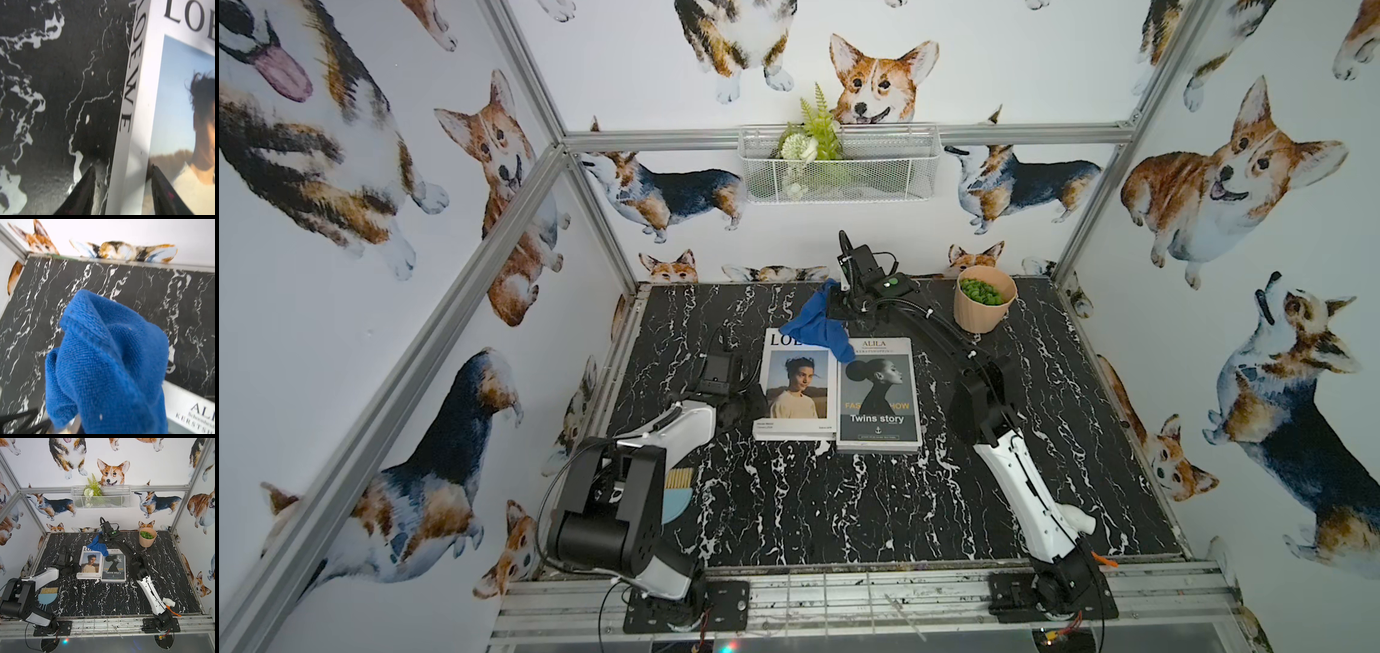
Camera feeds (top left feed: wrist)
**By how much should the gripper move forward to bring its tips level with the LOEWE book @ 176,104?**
0.030 meters or so.

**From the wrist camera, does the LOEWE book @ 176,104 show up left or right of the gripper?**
Right!

